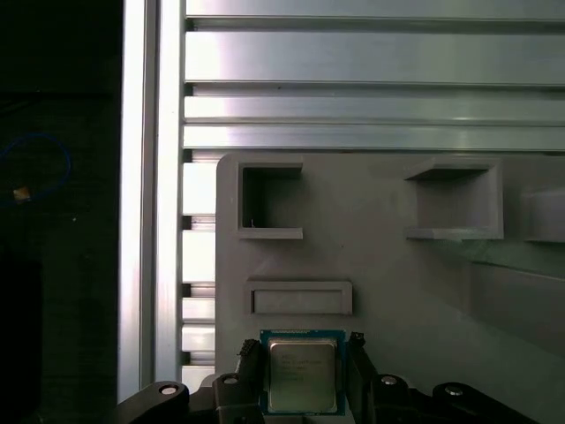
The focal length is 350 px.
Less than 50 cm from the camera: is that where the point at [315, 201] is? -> yep
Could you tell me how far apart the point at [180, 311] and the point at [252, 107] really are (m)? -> 0.131
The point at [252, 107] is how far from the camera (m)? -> 0.212
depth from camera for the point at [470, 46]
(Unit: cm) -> 21.2
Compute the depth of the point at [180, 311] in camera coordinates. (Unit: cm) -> 21.0
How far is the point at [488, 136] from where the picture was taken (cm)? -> 21.0
